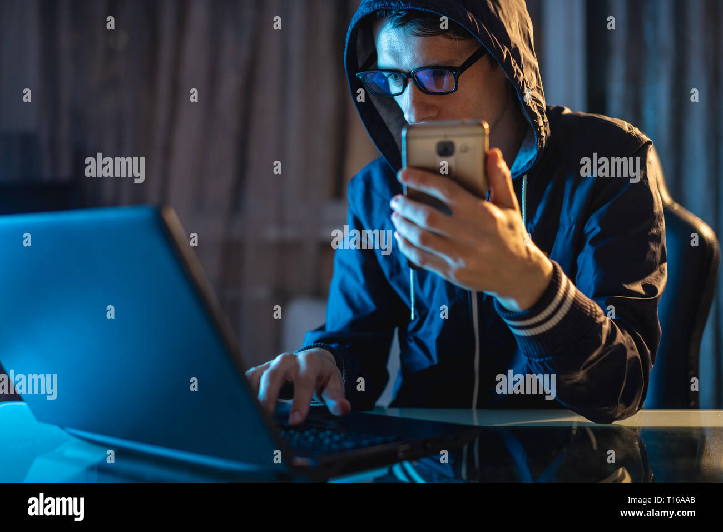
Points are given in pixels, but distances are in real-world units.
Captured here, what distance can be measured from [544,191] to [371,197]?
0.36 m

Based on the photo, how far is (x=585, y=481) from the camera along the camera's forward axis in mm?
552

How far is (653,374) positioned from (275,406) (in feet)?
2.37

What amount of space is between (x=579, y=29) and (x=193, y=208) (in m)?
1.60

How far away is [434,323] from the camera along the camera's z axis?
3.75 feet

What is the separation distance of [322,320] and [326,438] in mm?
1547

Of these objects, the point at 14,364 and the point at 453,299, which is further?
the point at 453,299

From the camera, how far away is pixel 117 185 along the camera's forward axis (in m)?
2.30

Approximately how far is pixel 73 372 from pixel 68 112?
1992mm

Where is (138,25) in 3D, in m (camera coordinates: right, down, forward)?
(-0.84, -0.91, 2.24)

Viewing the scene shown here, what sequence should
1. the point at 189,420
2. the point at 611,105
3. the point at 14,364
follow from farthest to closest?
the point at 611,105
the point at 14,364
the point at 189,420

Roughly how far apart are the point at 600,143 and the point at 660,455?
58cm

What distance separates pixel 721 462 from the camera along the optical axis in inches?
24.5

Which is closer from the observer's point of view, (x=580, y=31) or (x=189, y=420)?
(x=189, y=420)

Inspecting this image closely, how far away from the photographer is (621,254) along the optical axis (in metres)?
0.91

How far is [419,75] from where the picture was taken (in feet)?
3.26

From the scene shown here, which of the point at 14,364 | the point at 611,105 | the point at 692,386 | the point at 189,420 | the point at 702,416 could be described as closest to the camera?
the point at 189,420

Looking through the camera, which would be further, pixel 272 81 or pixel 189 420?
pixel 272 81

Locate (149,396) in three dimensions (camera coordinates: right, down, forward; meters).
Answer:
(-0.20, 0.12, 0.57)

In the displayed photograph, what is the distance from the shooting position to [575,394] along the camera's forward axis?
771 mm

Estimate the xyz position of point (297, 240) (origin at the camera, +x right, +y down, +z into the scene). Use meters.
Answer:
(-0.24, -0.10, 2.25)

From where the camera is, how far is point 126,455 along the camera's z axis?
2.12ft

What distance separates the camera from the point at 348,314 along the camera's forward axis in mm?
1192
